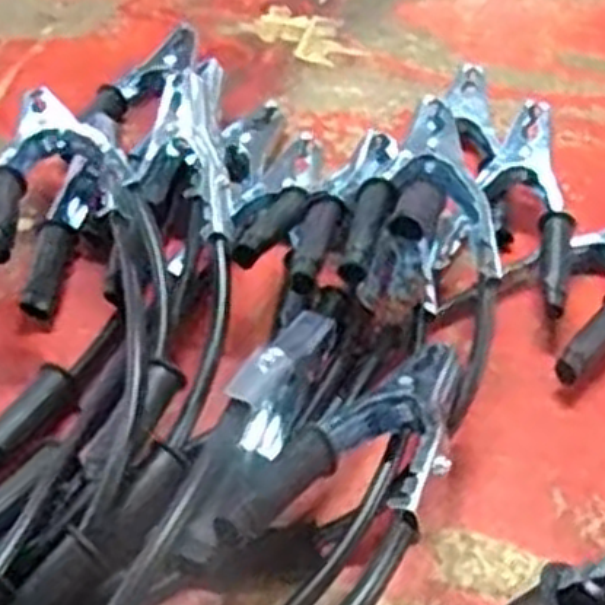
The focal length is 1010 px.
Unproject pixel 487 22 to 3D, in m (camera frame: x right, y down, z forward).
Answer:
(0.146, -0.220, 0.774)

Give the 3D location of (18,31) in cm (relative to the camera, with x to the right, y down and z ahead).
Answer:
(-21.9, -20.9, 76.9)

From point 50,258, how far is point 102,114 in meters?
0.12

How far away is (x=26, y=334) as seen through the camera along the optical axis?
56.0 cm

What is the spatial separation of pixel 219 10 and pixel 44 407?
1.333ft

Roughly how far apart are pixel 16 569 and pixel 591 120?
0.48m

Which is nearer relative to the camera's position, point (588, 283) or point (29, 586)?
point (29, 586)

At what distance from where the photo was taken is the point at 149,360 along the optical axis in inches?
18.29

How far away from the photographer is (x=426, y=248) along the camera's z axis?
544 millimetres

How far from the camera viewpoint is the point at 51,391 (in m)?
0.51

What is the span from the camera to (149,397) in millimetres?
460

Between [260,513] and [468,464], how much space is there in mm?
127

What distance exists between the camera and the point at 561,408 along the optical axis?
0.53m

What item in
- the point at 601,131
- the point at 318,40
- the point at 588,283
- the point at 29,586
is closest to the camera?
the point at 29,586

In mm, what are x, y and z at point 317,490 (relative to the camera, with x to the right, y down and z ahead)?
(7, 90, 498)

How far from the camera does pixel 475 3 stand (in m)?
0.79

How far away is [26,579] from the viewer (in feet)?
1.33

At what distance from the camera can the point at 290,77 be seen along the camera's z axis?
732 mm

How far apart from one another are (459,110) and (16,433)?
0.35 m

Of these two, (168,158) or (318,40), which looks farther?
(318,40)

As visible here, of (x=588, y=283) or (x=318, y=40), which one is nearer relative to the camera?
(x=588, y=283)

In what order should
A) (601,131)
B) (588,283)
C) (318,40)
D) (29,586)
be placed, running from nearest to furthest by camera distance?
(29,586), (588,283), (601,131), (318,40)

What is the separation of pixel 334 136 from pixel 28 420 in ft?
0.95
